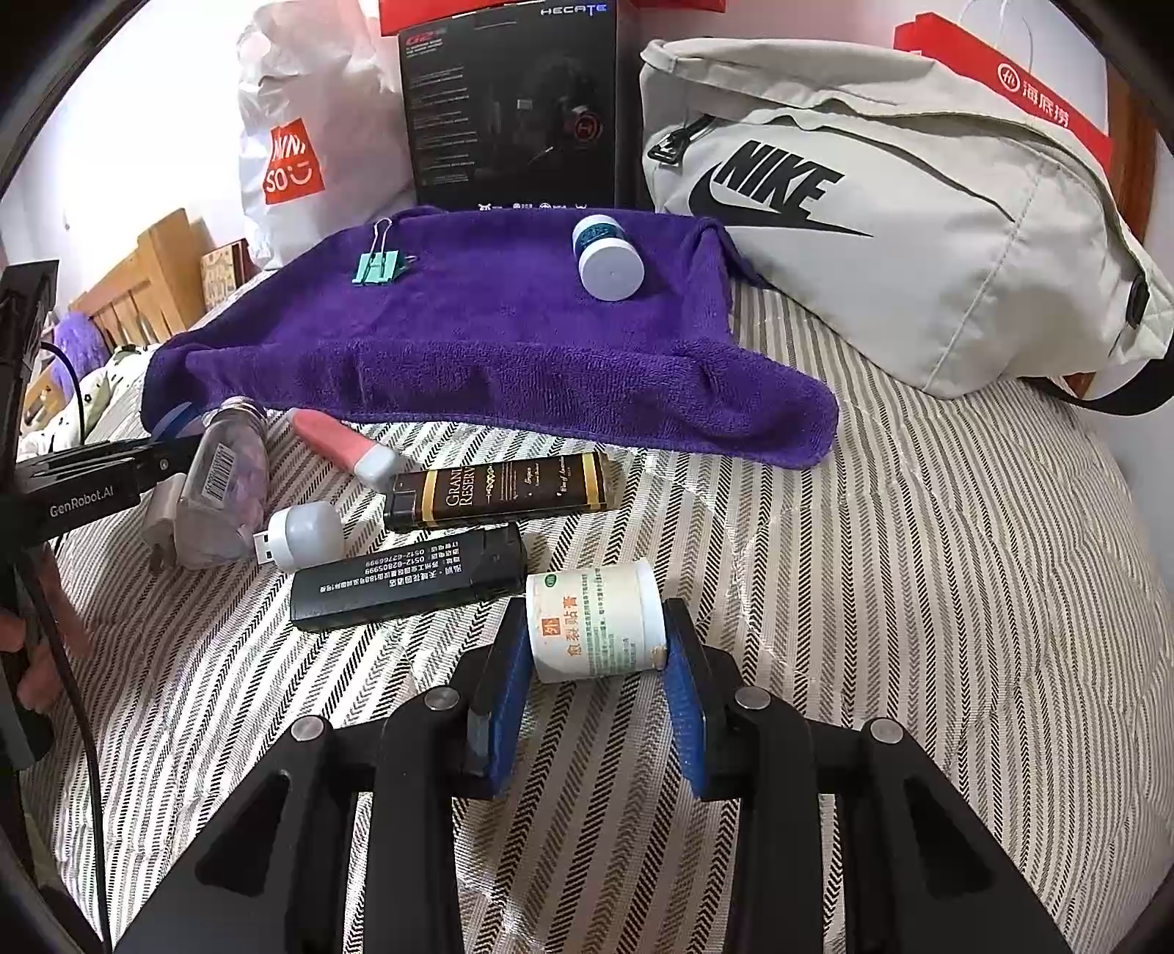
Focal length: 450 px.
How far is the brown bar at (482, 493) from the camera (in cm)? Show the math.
True span ≈ 7.9 cm
Edges: (385, 504), (612, 480)
Span in pixels = sqrt((612 - 385)^2 + (504 - 480)^2) = 228 px
Distance from the camera = focal length * true span / span in pixels = 450 * 7.9 / 228 = 15.6 cm
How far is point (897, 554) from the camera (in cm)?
13.7
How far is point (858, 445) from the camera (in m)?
0.17
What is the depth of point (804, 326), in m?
0.24
